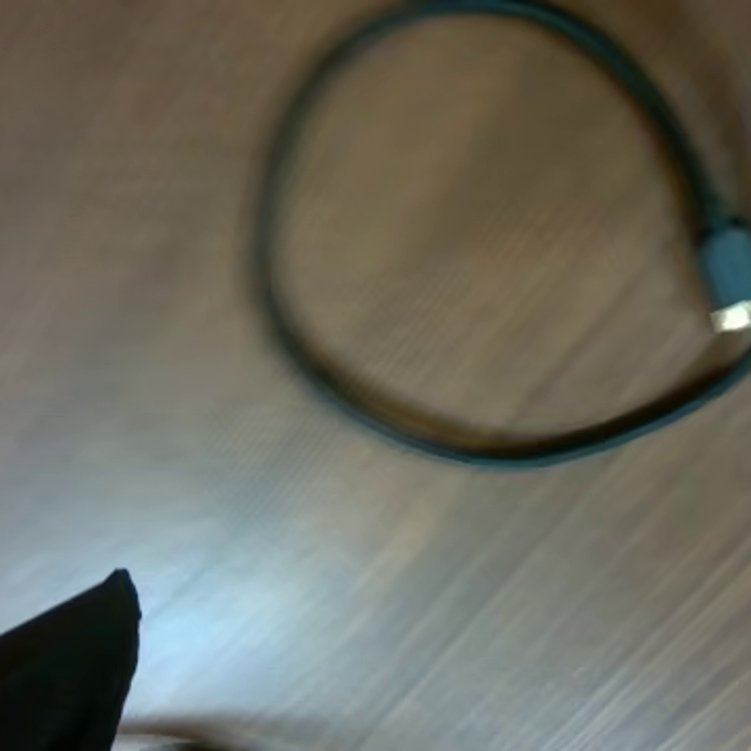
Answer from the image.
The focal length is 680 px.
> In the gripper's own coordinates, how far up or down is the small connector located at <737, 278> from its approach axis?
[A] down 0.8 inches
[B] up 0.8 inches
B
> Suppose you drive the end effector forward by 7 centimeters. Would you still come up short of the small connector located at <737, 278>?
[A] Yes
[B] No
A
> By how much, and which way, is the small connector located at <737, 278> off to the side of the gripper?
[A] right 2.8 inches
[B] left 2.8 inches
A
